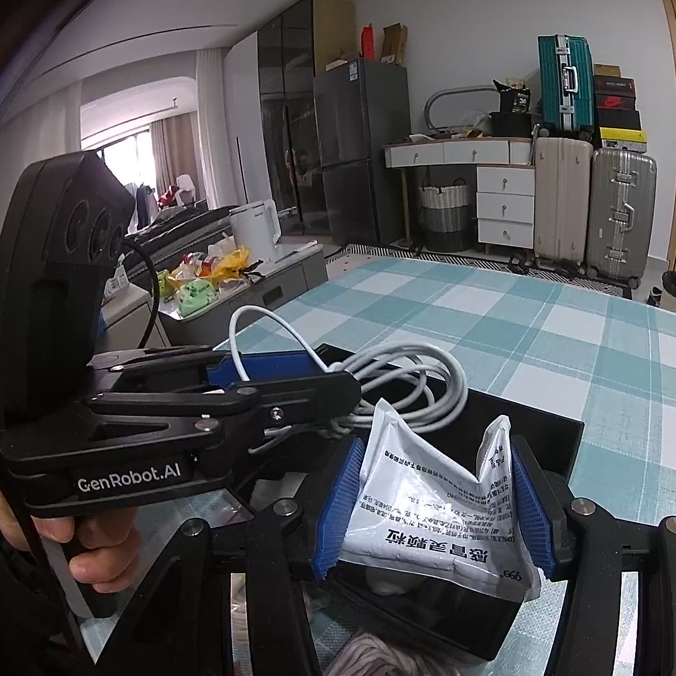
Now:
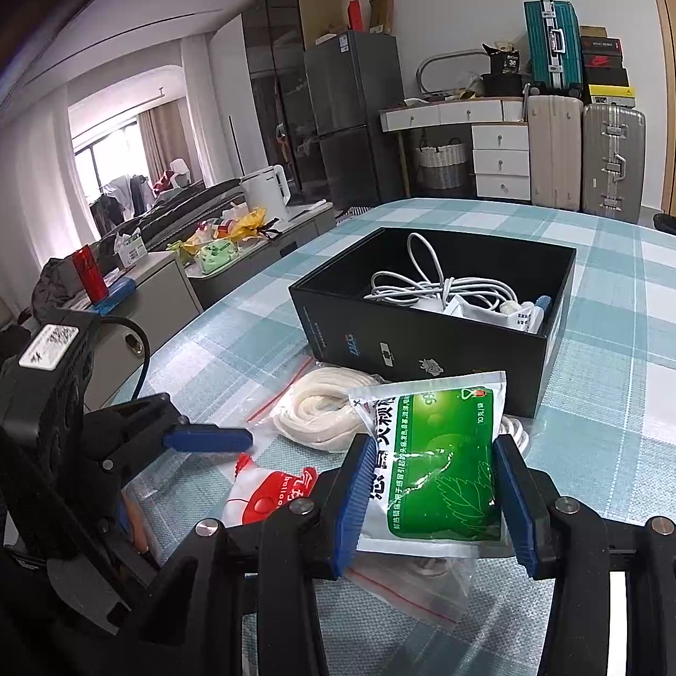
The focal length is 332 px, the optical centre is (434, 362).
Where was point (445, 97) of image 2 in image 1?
[452, 134]
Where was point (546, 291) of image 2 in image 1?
hidden
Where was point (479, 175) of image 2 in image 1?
[481, 220]
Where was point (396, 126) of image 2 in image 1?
[400, 162]
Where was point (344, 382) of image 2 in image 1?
hidden
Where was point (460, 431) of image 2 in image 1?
out of view
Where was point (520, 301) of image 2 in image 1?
hidden
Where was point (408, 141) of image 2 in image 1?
[411, 179]
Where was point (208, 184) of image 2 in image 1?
[210, 205]
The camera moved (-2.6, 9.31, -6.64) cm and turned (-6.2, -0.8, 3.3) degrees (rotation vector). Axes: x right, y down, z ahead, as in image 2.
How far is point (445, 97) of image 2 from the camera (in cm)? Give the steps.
Match in image 1: (452, 134)
Lens distortion: too large to triangulate
Depth by eye ≈ 156.3 cm
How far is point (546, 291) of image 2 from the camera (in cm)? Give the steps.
Match in image 1: hidden, so can't triangulate
Depth by eye ≈ 24.7 cm
